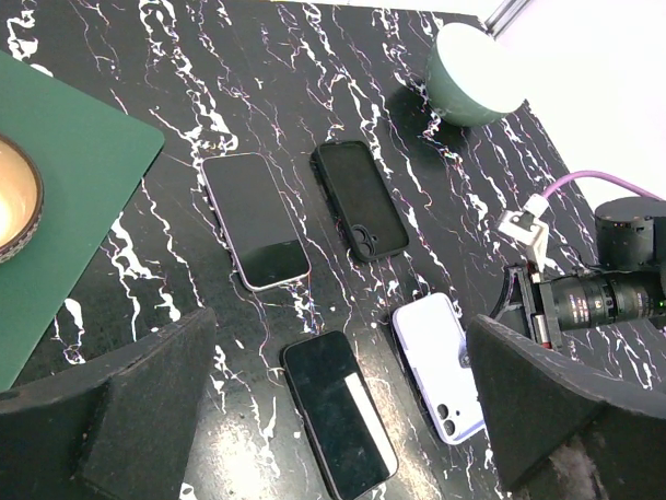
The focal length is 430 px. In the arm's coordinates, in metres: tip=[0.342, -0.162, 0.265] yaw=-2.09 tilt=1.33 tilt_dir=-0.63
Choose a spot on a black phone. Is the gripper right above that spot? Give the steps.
Black phone: pixel (358, 192)
Going straight down, the gripper lands at: (214, 404)
Error right in the picture ≈ 0.129 m
Error up in the picture ≈ 0.249 m
Picture right, in the arm's axes = (cos(yaw), sin(yaw)) = (cos(-2.09), sin(-2.09)) = (-0.496, -0.868)
Picture up, in the arm's axes = (-sin(yaw), cos(yaw)) = (0.868, -0.496)
Move = error right · picture right + error up · picture up = 0.129 · (-0.496, -0.868) + 0.249 · (0.868, -0.496) = (0.152, -0.235) m
Goal = tip + move = (0.342, -0.162) + (0.152, -0.235) = (0.494, -0.397) m
Distance to move = √(0.152² + (-0.235)²) = 0.280 m
Lined up (within 0.02 m)? 0.280 ≥ 0.02, so no
